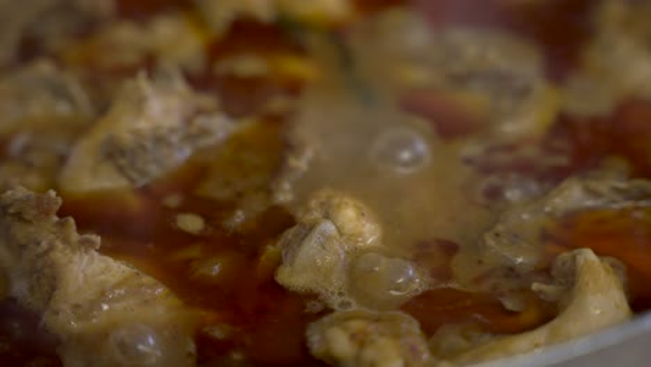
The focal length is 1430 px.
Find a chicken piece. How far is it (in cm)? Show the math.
Position in the image: (459, 74)
Opposite edges: (354, 32), (557, 110)
Size in pixels = √((557 - 354)² + (110 - 32)²) = 217 px
Real size ≈ 7.0 cm
Depth = focal length × real size / size in pixels = 1430 × 7.0 / 217 = 46.1 cm
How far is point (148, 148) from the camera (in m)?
0.414
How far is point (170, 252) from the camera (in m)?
0.392
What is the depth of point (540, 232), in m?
0.392
